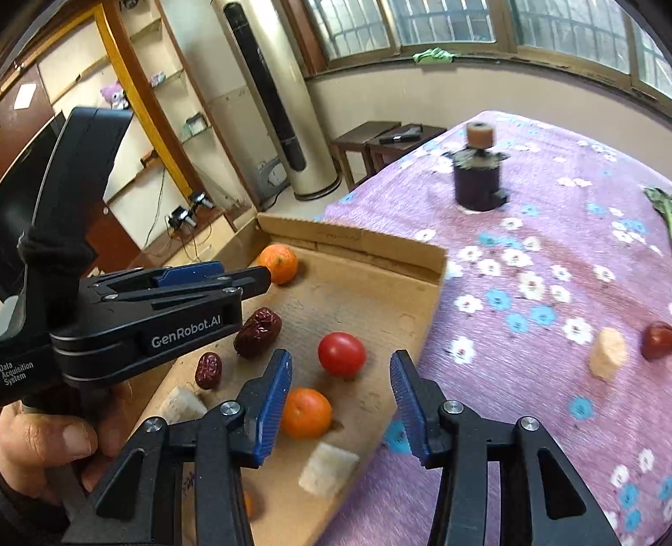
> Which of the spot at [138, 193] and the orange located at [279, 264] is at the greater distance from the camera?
The more distant is the spot at [138, 193].
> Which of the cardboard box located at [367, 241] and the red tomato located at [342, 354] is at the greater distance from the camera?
The more distant is the cardboard box.
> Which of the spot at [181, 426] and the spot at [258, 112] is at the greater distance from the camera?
The more distant is the spot at [258, 112].
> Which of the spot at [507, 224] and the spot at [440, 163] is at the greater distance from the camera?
The more distant is the spot at [440, 163].
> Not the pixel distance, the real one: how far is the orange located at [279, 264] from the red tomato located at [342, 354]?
approx 0.112 metres
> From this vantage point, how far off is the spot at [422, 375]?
The spot at [422, 375] sits about 0.170 metres away.
